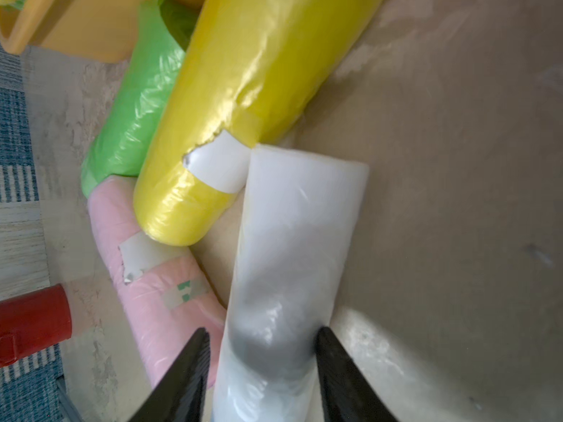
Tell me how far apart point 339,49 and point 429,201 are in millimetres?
60

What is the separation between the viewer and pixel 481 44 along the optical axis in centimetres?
8.2

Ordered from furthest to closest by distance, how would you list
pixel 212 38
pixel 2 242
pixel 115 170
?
pixel 2 242, pixel 115 170, pixel 212 38

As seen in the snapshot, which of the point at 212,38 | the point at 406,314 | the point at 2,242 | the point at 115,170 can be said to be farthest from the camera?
the point at 2,242

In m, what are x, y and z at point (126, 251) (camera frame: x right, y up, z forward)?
(-0.093, -0.023, 0.138)

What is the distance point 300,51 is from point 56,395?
0.776 m

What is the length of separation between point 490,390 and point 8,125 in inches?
28.99

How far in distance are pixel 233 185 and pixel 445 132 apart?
8.2 centimetres

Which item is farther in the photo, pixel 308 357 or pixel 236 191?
pixel 236 191

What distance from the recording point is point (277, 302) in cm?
8.7

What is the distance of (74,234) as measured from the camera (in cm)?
32.3

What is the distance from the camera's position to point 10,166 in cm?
43.4

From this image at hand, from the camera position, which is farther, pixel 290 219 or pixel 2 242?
pixel 2 242

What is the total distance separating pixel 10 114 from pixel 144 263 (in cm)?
58.9

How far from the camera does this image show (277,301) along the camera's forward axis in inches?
3.44

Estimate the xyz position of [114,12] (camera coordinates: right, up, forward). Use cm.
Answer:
(-8.8, 9.7, 11.9)

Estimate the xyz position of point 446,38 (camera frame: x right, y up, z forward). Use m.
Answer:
(0.055, 0.054, 0.086)

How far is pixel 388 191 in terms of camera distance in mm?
100

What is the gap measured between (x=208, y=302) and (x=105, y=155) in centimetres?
11.4

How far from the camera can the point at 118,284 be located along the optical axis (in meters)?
0.139

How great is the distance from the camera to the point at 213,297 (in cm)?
14.6

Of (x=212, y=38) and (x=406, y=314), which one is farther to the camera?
(x=406, y=314)

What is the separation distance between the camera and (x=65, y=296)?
0.379m
